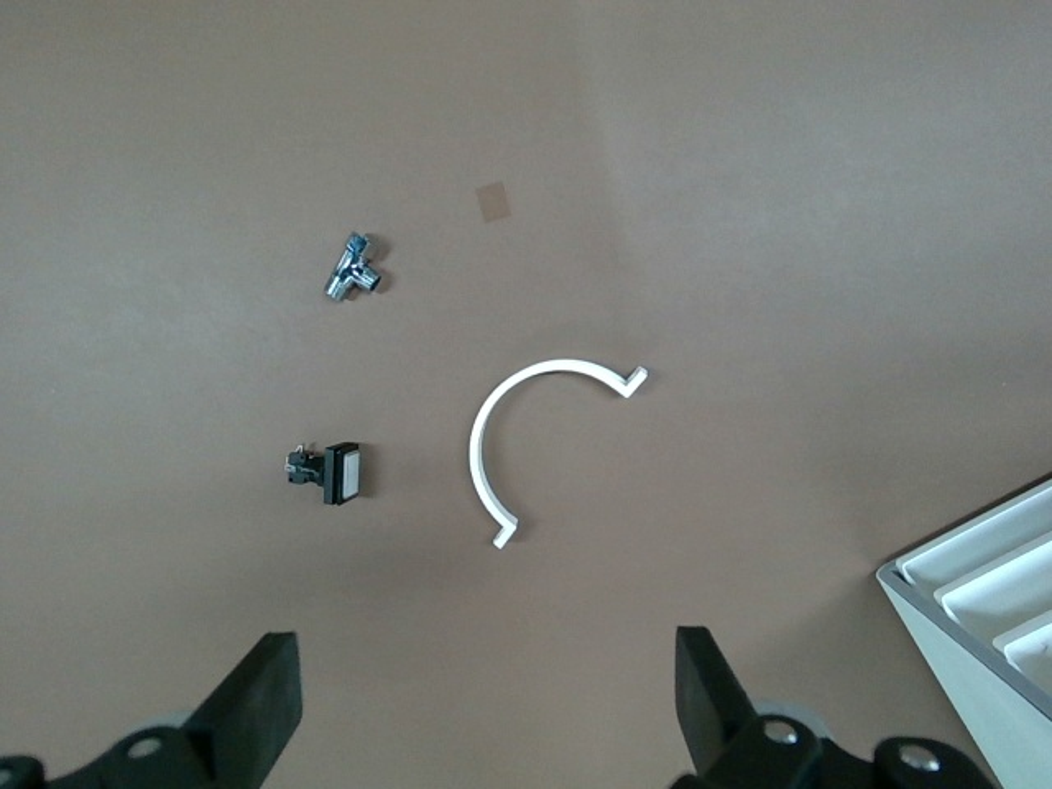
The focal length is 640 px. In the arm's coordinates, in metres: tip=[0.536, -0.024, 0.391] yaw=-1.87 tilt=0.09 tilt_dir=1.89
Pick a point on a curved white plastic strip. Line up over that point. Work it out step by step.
Curved white plastic strip: at (627, 387)
Going straight down, the gripper lands at: (551, 410)
Offset right in the picture: about 0.063 m
Offset up in the picture: about 0.022 m
Picture right, in the arm's axes = (cos(yaw), sin(yaw)) = (cos(-1.87), sin(-1.87)) = (-0.295, -0.956)
Picture up, in the arm's axes = (-sin(yaw), cos(yaw)) = (0.956, -0.295)
Move = offset right * picture right + offset up * picture up = 0.063 * (-0.295, -0.956) + 0.022 * (0.956, -0.295) = (0.002, -0.067) m
Goal = tip + move = (0.536, -0.024) + (0.002, -0.067) = (0.538, -0.091) m
Length of the move = sqrt(0.002^2 + (-0.067)^2) = 0.067 m
Lined up already (within 0.02 m)? 0.067 >= 0.02, so no
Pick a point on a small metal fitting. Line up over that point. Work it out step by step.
Small metal fitting: at (352, 272)
Going straight down, the gripper lands at: (551, 410)
Offset right in the picture: about -0.167 m
Offset up in the picture: about 0.120 m
Picture right, in the arm's axes = (cos(yaw), sin(yaw)) = (cos(-1.87), sin(-1.87)) = (-0.295, -0.956)
Picture up, in the arm's axes = (-sin(yaw), cos(yaw)) = (0.956, -0.295)
Move = offset right * picture right + offset up * picture up = -0.167 * (-0.295, -0.956) + 0.120 * (0.956, -0.295) = (0.164, 0.124) m
Goal = tip + move = (0.536, -0.024) + (0.164, 0.124) = (0.700, 0.100) m
Length of the move = sqrt(0.164^2 + 0.124^2) = 0.206 m
Lined up already (within 0.02 m)? 0.206 >= 0.02, so no
